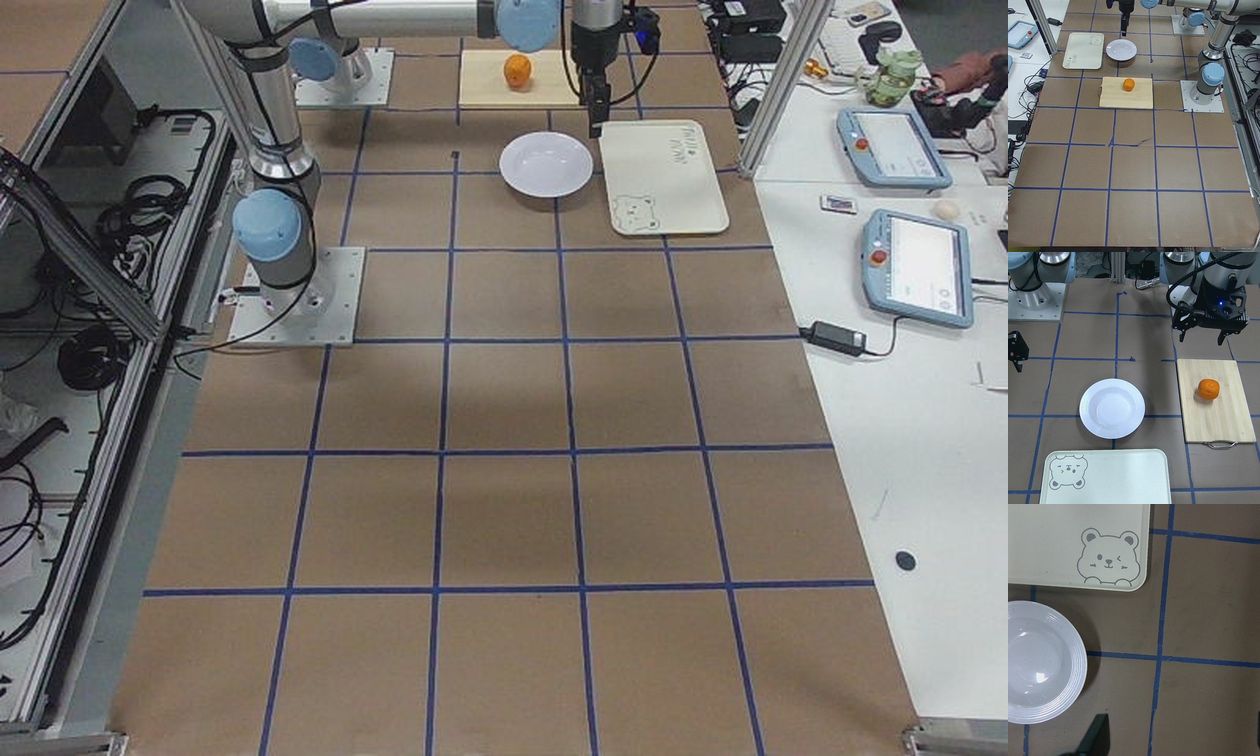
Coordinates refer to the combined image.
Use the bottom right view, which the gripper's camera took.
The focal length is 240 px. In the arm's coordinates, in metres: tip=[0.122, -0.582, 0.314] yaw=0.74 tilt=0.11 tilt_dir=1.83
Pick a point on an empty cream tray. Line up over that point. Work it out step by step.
Empty cream tray: at (1048, 540)
Spot straight below the gripper: (1162, 656)
Error right in the image ≈ -0.208 m
Error up in the image ≈ 0.221 m
Image right, in the arm's axes = (cos(yaw), sin(yaw)) = (cos(0.74), sin(0.74)) = (0.738, 0.674)
Image up, in the arm's axes = (-sin(yaw), cos(yaw)) = (-0.674, 0.738)
Move = error right * image right + error up * image up = -0.208 * (0.738, 0.674) + 0.221 * (-0.674, 0.738) = (-0.302, 0.023) m
New position = tip + move = (0.122, -0.582) + (-0.302, 0.023) = (-0.180, -0.559) m
Distance to move = sqrt((-0.302)^2 + 0.023^2) = 0.303 m
Lined up already (within 0.02 m)? 0.303 >= 0.02, so no
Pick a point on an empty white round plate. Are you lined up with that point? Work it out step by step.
Empty white round plate: at (1031, 661)
Spot straight below the gripper: (1162, 656)
Error right in the image ≈ -0.249 m
Error up in the image ≈ -0.003 m
Image right, in the arm's axes = (cos(yaw), sin(yaw)) = (cos(0.74), sin(0.74)) = (0.738, 0.674)
Image up, in the arm's axes = (-sin(yaw), cos(yaw)) = (-0.674, 0.738)
Move = error right * image right + error up * image up = -0.249 * (0.738, 0.674) + (-0.003) * (-0.674, 0.738) = (-0.182, -0.170) m
New position = tip + move = (0.122, -0.582) + (-0.182, -0.170) = (-0.060, -0.752) m
Distance to move = sqrt((-0.182)^2 + (-0.170)^2) = 0.249 m
Lined up (within 0.02 m)? 0.249 >= 0.02, so no
